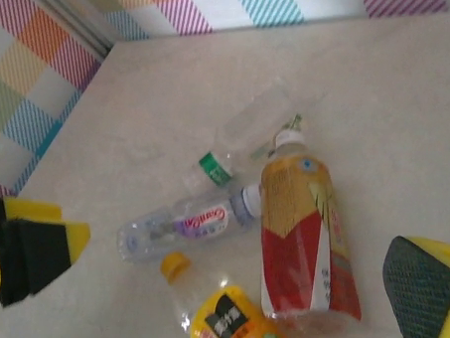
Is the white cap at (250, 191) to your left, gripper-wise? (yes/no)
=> No.
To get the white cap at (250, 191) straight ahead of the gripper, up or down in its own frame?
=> In the gripper frame, the vertical direction toward the white cap at (250, 191) is down.
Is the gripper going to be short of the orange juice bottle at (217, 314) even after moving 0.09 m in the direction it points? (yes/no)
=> Yes.
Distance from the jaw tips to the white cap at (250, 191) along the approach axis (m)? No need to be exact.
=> I'd say 0.25 m.
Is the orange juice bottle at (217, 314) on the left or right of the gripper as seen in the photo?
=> Going by the photo, right.
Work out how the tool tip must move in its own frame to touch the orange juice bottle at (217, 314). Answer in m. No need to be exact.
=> Move the gripper 0.02 m to the right, 0.22 m down and 0.15 m forward.
